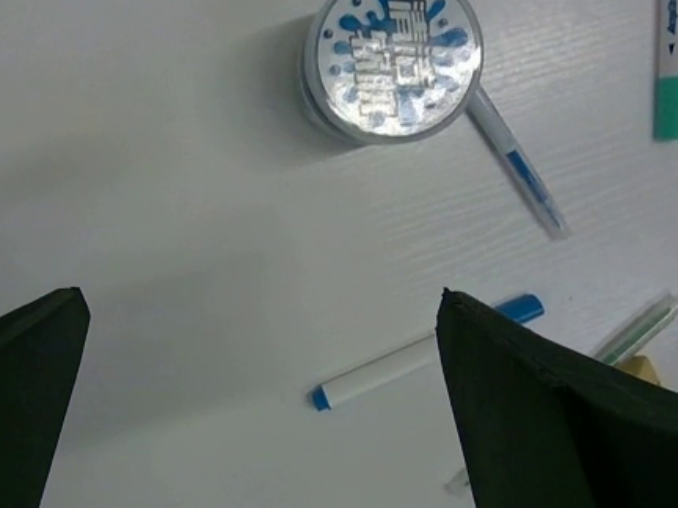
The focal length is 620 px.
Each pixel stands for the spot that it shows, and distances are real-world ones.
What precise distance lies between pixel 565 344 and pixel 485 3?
0.571 feet

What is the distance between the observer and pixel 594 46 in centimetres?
30.2

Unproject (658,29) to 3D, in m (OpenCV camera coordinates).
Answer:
(0.154, -0.109, 0.306)

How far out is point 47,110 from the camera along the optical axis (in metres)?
0.27

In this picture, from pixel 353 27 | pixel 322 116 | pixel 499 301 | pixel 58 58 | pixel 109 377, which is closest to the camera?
pixel 353 27

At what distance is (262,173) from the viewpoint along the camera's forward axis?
11.40 inches

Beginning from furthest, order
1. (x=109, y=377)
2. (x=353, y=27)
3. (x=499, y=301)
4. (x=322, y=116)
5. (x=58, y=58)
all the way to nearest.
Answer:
(x=499, y=301) > (x=109, y=377) > (x=58, y=58) > (x=322, y=116) > (x=353, y=27)

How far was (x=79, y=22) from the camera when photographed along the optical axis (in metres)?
0.27

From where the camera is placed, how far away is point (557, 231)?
0.32 m

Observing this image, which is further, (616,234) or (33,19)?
(616,234)

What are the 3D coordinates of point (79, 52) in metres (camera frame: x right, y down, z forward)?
(-0.119, -0.092, 0.268)

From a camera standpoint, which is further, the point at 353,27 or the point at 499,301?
the point at 499,301

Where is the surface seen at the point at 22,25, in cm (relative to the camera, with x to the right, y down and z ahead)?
(-14.3, -10.4, 26.2)

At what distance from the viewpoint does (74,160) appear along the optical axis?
27.6 centimetres

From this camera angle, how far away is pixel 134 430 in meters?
0.30

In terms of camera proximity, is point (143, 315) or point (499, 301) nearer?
point (143, 315)

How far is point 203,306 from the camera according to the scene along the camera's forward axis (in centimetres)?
29.6

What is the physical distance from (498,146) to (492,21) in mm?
59

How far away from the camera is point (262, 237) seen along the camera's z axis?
29.5cm

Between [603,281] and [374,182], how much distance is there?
0.422 feet

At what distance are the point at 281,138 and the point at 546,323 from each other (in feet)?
0.54

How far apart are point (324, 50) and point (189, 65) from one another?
8.7 cm

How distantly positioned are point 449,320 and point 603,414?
0.07 metres
